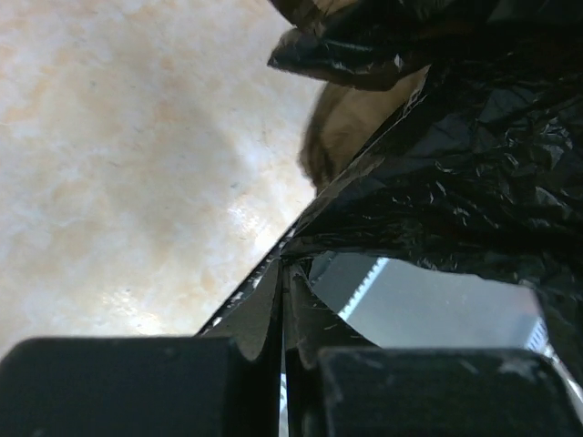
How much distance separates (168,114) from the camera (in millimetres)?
376

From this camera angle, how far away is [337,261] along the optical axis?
0.47m

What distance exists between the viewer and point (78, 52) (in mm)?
336

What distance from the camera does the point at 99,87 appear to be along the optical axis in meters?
0.34

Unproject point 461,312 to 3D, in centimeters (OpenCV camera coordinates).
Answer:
(25.3, 14.0, 58.9)

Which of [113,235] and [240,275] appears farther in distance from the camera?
[240,275]

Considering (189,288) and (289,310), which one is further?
(189,288)

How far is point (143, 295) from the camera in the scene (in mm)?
359

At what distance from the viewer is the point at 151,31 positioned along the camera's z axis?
0.37m

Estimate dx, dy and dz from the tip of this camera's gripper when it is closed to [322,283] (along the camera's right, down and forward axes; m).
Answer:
(0.039, 0.056, 0.308)

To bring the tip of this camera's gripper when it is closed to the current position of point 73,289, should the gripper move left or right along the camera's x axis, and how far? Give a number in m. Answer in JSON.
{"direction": "left", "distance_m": 0.183}

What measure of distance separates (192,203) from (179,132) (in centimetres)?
7.0

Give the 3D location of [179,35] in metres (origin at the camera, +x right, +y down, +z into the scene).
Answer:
(-0.110, -0.181, 0.384)

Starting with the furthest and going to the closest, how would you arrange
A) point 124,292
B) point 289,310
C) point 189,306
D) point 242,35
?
1. point 242,35
2. point 189,306
3. point 124,292
4. point 289,310

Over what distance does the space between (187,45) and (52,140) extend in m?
0.16

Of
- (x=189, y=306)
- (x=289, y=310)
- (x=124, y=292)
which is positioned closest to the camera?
(x=289, y=310)

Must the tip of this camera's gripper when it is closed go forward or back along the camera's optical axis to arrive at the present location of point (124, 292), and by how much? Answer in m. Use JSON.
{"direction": "forward", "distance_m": 0.201}

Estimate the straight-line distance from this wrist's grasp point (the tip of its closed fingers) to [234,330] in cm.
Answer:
6.7

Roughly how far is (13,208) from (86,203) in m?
0.05

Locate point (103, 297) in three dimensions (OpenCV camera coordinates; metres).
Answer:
(-0.165, 0.069, 0.341)

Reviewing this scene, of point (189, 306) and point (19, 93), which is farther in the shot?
point (189, 306)

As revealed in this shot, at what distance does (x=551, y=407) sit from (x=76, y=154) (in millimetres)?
372

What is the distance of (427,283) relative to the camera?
55.3cm

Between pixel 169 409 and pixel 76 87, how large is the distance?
375mm

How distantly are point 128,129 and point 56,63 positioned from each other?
0.08 metres

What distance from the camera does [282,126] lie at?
443 millimetres

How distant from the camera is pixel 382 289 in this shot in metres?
0.51
